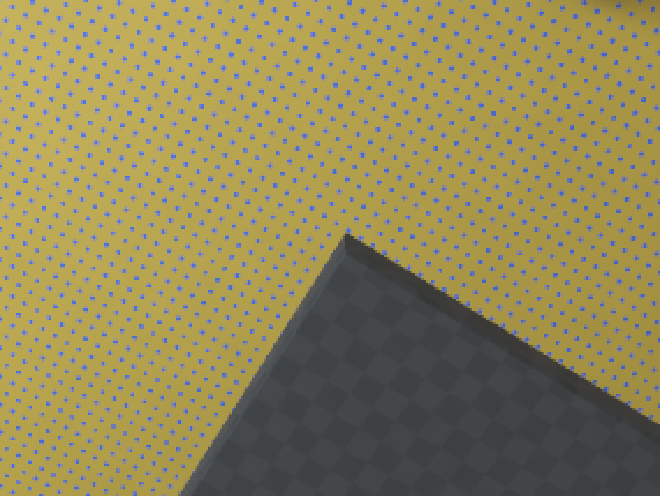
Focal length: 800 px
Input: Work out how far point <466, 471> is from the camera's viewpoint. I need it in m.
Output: 0.319 m
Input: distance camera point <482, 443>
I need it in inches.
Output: 12.4 in
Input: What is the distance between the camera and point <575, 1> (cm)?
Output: 108.4 cm
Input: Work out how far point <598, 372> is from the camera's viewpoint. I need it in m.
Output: 1.200 m
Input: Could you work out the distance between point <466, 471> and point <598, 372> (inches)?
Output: 37.5 in
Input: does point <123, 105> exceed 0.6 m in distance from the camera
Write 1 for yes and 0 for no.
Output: 1
